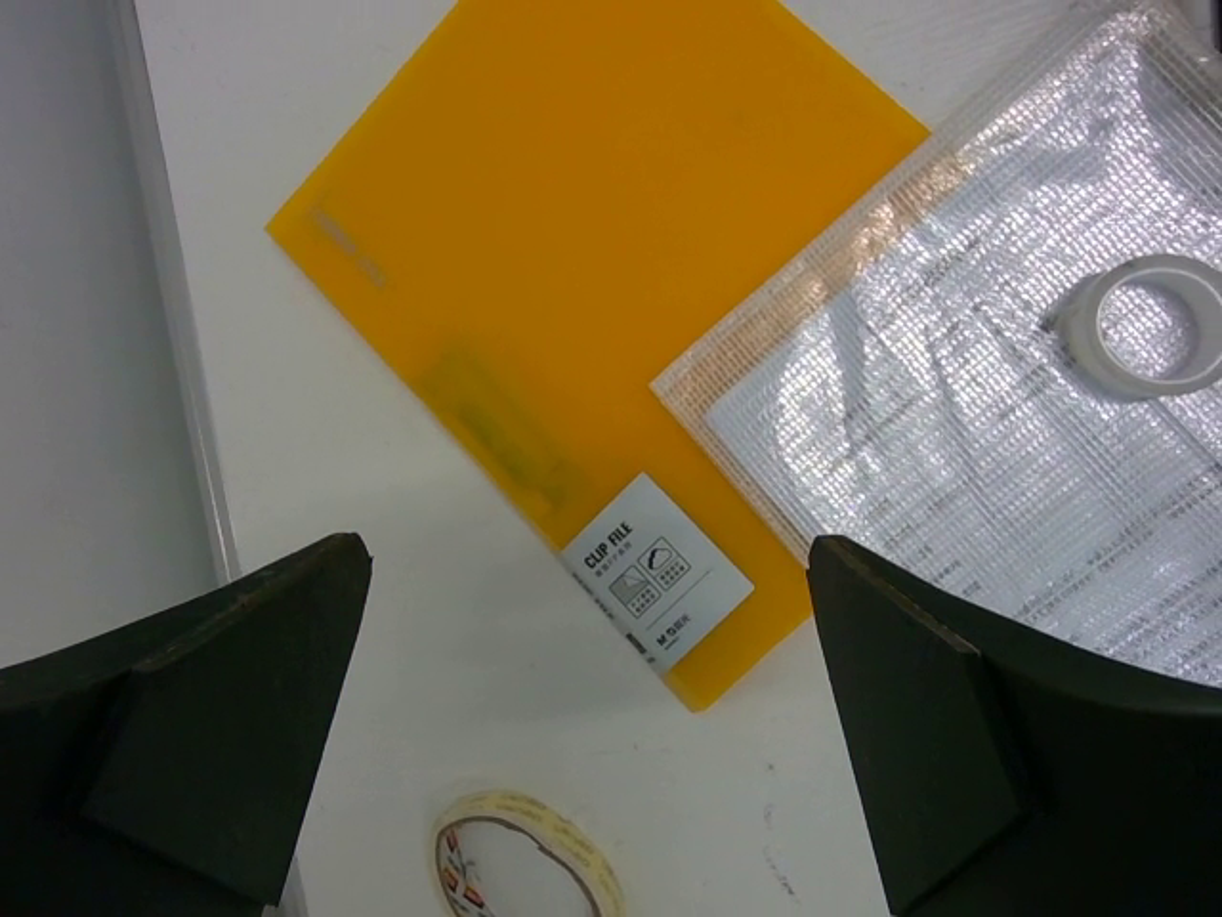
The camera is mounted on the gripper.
Not the length, the width: how wide is the small white printed label? -> roughly 6.9 centimeters
